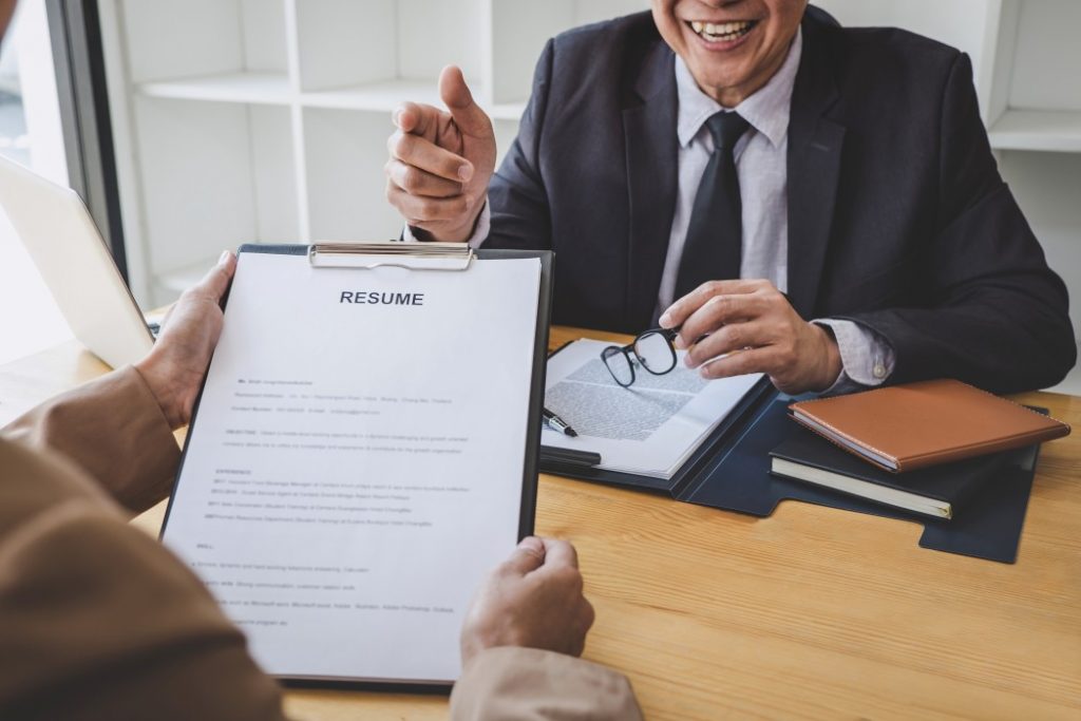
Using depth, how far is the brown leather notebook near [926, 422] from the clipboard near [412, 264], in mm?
440

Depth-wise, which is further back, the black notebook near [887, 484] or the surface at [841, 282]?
surface at [841, 282]

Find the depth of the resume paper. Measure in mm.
1047

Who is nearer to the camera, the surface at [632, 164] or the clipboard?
clipboard

